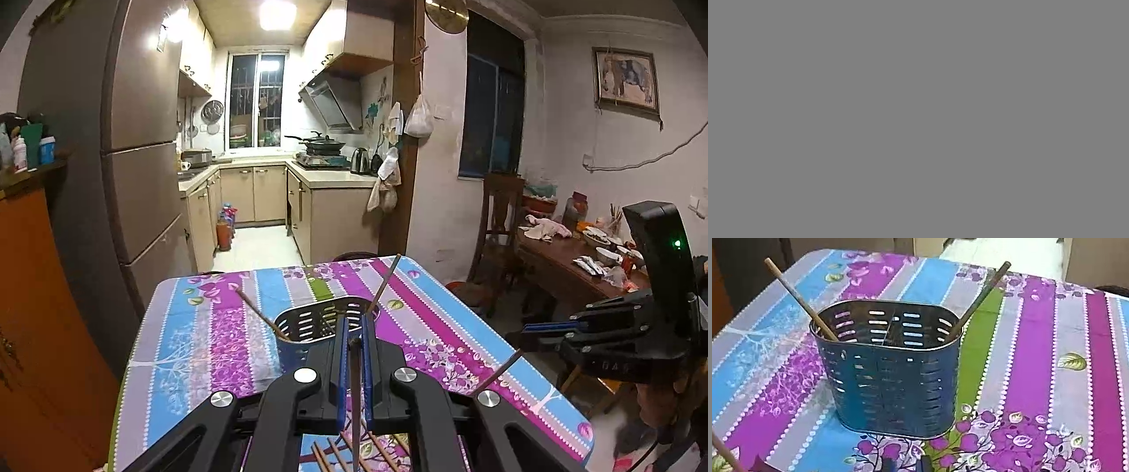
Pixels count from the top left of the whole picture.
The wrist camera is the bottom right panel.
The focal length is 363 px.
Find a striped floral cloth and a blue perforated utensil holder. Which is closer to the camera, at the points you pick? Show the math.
Striped floral cloth: pixel (1052, 407), depth ≈ 45.1 cm
Blue perforated utensil holder: pixel (887, 371), depth ≈ 35.5 cm
Compare the depths: 35.5 < 45.1
Closer to the camera: blue perforated utensil holder
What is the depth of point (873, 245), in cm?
133.2
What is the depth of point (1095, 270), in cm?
154.8
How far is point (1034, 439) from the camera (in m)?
0.417
